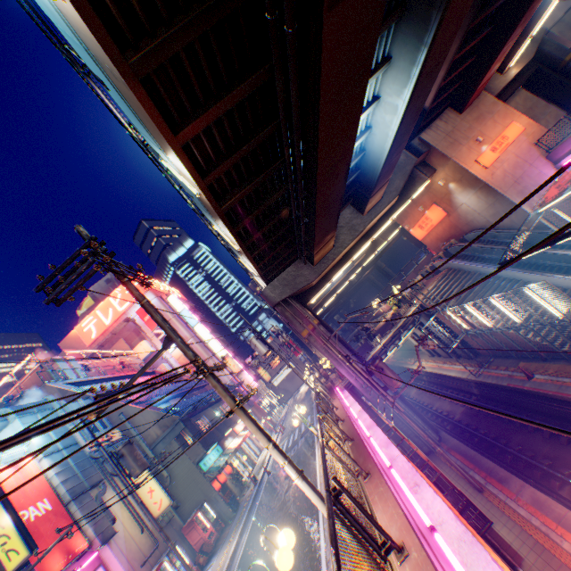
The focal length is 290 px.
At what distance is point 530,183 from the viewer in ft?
67.8

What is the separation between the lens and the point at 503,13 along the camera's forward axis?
53.1 ft

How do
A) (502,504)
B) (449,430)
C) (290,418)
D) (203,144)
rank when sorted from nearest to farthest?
(203,144) → (502,504) → (449,430) → (290,418)

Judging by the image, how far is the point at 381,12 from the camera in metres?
6.46

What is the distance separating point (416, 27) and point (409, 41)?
18.7 inches

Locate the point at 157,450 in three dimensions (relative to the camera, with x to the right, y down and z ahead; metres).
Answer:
(-9.20, 11.83, 20.52)

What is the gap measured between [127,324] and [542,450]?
1873 inches

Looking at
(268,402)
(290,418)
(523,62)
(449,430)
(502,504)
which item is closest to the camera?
(502,504)

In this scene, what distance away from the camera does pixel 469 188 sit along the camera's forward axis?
879 inches

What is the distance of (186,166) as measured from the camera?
7.41m

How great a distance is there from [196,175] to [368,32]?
17.5 feet

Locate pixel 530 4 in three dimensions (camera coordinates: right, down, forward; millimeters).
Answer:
(13015, -14911, 15172)

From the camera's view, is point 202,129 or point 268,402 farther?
point 268,402

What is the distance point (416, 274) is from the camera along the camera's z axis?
1561 inches

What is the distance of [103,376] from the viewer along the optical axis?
28.8 m

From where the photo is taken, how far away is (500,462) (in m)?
14.7

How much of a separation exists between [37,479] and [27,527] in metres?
4.91

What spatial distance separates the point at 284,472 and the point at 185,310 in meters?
33.8

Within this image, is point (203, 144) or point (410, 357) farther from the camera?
point (410, 357)

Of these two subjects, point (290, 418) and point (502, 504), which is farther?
point (290, 418)

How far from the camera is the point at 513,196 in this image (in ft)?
67.5

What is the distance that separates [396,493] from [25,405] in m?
18.9

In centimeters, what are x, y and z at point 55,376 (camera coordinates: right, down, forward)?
(-2019, 804, 2509)
